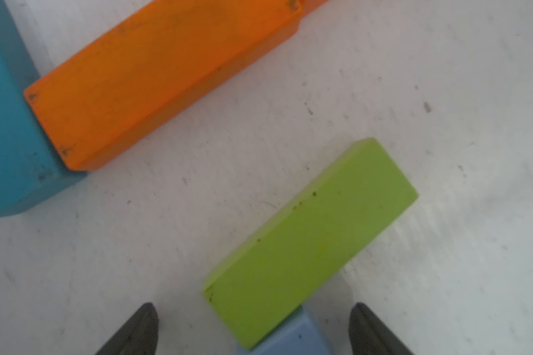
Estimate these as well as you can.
<question>What's the planar correction from the current tool axis to the lime green block at <352, 201>?</question>
<answer>right 0.036 meters; up 0.040 meters</answer>
<question>For this frame, decide whether the end effector is aligned with the orange block at <218, 21> to within 0.037 meters.</question>
<answer>no</answer>
<question>Along the line the hand is pointing, how far ahead of the fingertips does the lime green block at <352, 201> lie?</question>
<answer>0.007 meters</answer>
<question>How far does the hand have to reach forward to get level with the orange block at <218, 21>?</question>
<answer>0.031 meters</answer>
